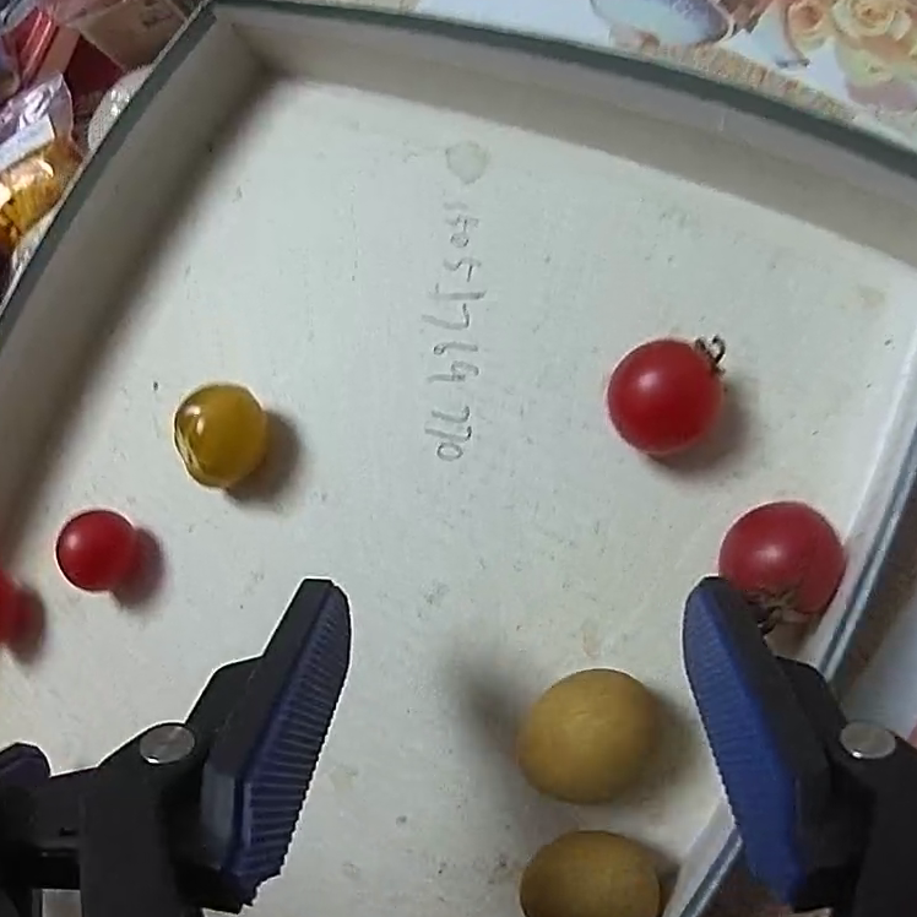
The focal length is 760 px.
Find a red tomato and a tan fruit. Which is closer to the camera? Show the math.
Red tomato: pixel (665, 391), depth ≈ 13.7 cm
Tan fruit: pixel (590, 889), depth ≈ 11.3 cm
Depths: 11.3 < 13.7
Closer to the camera: tan fruit
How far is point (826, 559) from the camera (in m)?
0.122
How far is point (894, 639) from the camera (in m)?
0.134
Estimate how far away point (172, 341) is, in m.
0.191
